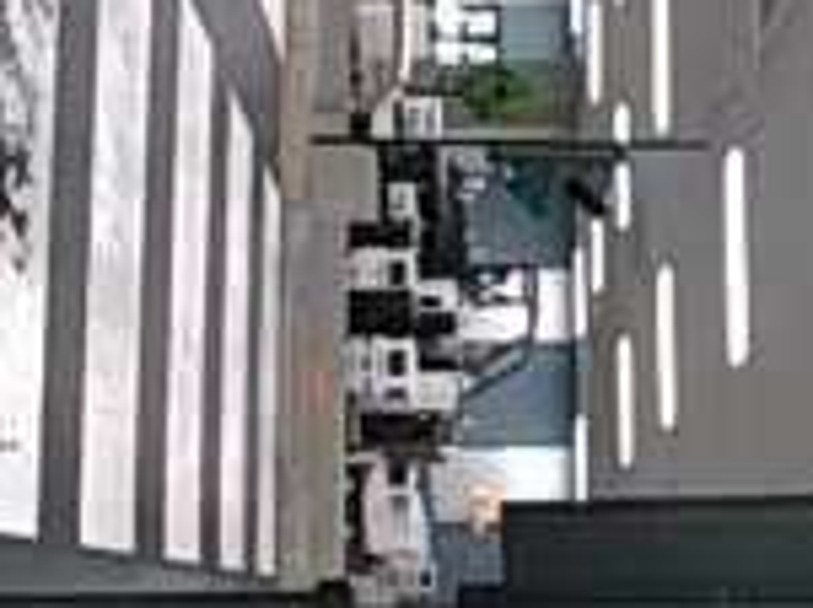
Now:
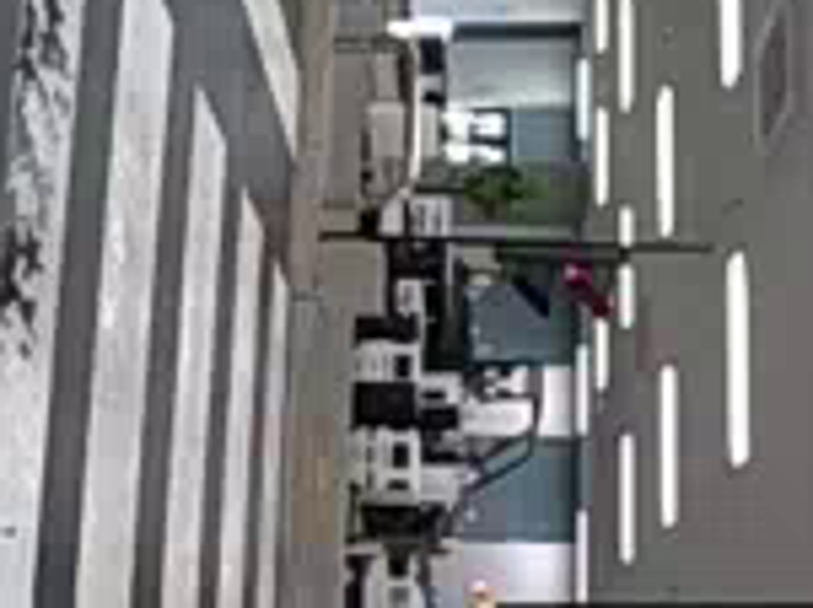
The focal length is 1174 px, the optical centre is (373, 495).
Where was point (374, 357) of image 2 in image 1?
[368, 265]
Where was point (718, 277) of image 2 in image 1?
[716, 173]
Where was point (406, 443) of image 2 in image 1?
[402, 351]
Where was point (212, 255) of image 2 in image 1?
[202, 164]
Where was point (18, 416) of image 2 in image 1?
[15, 331]
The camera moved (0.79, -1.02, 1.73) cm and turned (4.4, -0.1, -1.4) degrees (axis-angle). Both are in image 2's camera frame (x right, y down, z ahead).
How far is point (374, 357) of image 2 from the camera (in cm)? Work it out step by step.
In image 1: (368, 265)
Lens distortion: small
With the camera's turn undone = (368, 265) rotated by (-4.4, 0.1, 1.4) degrees = (375, 357)
Shift in x = 375 - 374 = 1 px, too small to triangulate
Depth ≈ 950.5 cm
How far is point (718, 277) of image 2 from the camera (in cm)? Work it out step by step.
In image 1: (716, 173)
Lens distortion: small
With the camera's turn undone = (716, 173) rotated by (-4.4, 0.1, 1.4) degrees = (719, 276)
Shift in x = 719 - 718 = 1 px, too small to triangulate
Depth ≈ 730.0 cm
